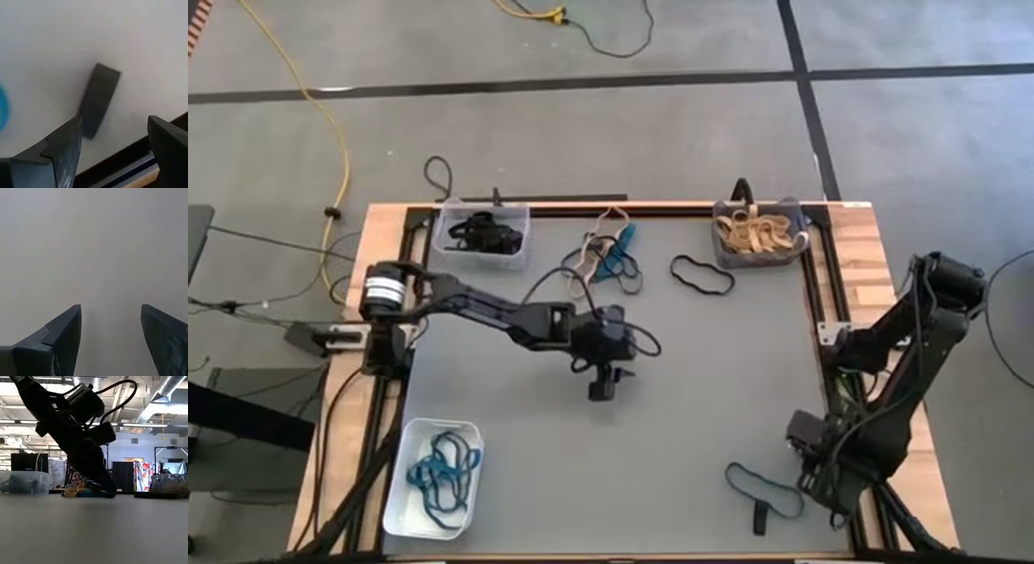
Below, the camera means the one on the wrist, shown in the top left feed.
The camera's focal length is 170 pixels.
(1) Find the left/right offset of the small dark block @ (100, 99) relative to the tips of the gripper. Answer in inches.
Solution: left 0.4 in
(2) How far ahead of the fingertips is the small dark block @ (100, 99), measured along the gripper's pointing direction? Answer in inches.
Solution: 1.1 in
